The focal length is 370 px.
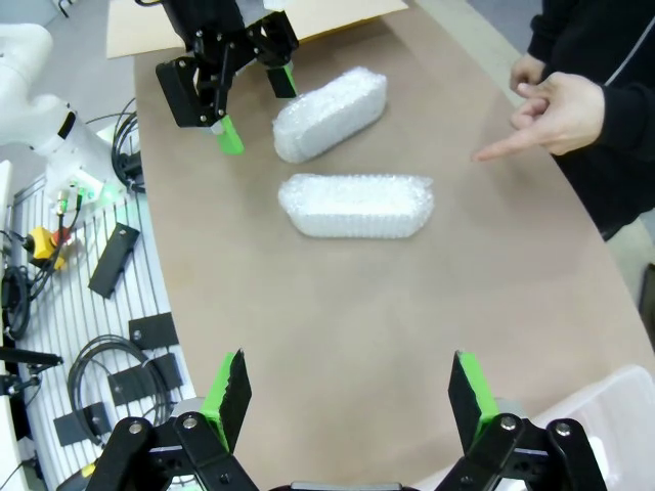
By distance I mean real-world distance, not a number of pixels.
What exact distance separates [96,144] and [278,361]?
1.975ft

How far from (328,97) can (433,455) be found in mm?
465

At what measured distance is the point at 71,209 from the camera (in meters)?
0.655

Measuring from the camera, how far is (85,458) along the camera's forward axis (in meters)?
0.533

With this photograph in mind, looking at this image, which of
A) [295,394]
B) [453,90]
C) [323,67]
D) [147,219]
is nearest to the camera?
[295,394]

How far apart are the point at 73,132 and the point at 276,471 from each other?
68.7 centimetres

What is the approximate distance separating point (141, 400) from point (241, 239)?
356mm

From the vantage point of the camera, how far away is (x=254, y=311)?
45.5cm

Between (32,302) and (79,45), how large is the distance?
2.706 meters

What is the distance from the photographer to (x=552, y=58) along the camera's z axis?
1.714ft

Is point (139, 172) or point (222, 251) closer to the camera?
point (222, 251)

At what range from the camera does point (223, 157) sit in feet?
1.764

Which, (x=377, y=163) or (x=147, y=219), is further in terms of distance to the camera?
(x=147, y=219)

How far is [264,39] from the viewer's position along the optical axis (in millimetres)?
279

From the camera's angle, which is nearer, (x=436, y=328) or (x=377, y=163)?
(x=436, y=328)

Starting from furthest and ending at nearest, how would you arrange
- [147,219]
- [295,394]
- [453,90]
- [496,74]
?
[496,74] > [147,219] > [453,90] > [295,394]

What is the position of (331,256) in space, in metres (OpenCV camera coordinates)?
(0.005, 0.003, 0.468)

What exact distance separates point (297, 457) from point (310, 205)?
296 millimetres

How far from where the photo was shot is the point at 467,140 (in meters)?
0.504

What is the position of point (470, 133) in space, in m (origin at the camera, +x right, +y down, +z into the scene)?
(0.215, -0.180, 0.508)

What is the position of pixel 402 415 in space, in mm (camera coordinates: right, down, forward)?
(88, 189, 396)

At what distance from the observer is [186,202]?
1.703ft

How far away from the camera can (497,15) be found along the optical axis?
66.68 inches
